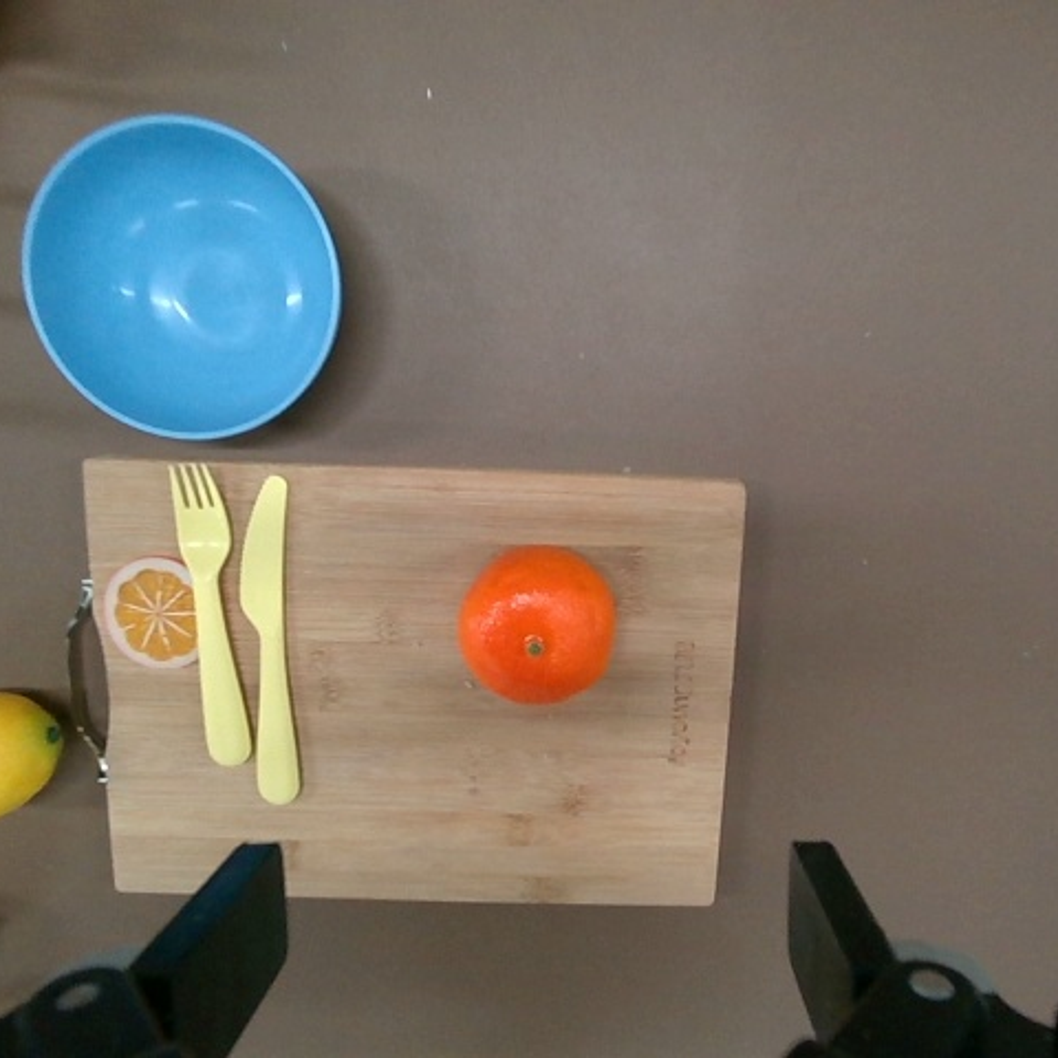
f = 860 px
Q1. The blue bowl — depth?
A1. 40.5 centimetres

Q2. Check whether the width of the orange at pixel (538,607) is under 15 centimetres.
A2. yes

